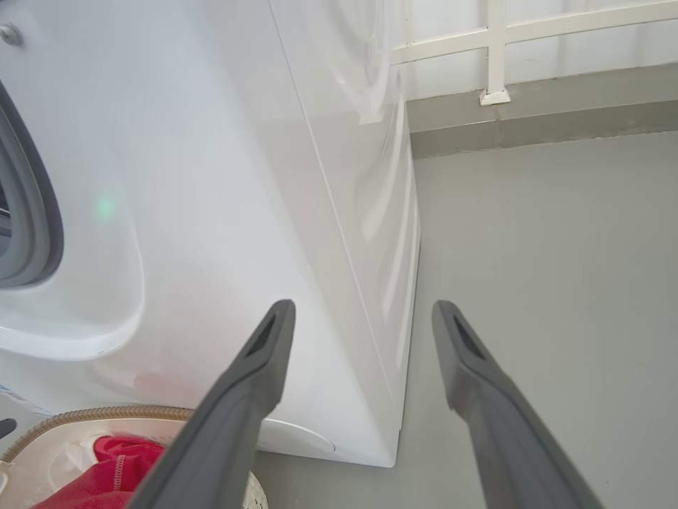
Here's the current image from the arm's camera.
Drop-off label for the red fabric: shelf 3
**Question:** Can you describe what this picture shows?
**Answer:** A gripper is in front of a white front-loading machine on a grey floor, with a basket holding red fabric at the lower left and a white railing at the top right.

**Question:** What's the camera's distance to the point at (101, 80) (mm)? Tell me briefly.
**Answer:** About 126 mm from the camera.

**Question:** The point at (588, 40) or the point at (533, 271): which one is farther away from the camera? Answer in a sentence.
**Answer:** The point at (588, 40) is further.

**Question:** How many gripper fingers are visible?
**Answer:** Two

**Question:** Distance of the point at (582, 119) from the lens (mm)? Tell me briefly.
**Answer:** Estimated at 764 mm.

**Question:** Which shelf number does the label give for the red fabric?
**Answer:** The label gives shelf 3.

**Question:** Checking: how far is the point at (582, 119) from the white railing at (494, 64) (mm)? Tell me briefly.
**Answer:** Looks like 243 mm.

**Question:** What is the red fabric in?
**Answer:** A round basket

